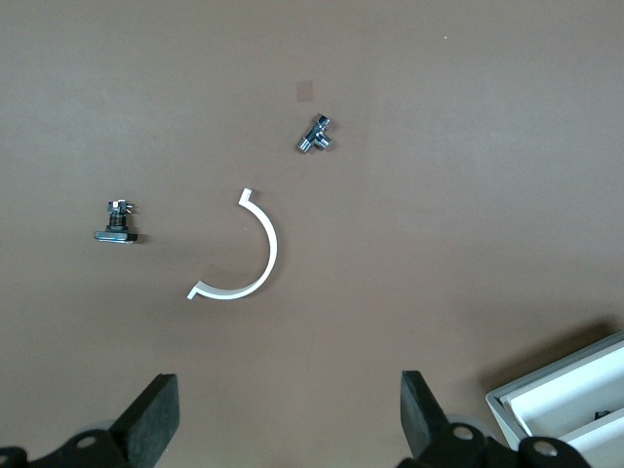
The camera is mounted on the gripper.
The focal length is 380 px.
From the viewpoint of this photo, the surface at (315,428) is 63.6 cm away.
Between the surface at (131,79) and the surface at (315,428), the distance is 62.5 cm.
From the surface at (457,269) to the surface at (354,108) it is 29.4 cm.
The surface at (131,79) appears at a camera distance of 55.3 cm.
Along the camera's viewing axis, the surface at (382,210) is 57.9 cm out.
